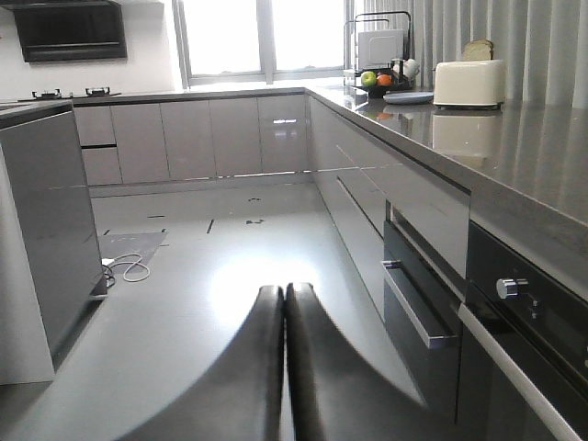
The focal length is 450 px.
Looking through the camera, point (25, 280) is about 149 cm away.
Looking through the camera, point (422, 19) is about 268 cm away.
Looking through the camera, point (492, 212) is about 74 cm away.
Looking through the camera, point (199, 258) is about 254 cm away.
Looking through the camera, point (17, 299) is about 151 cm away.
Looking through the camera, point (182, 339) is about 178 cm away.
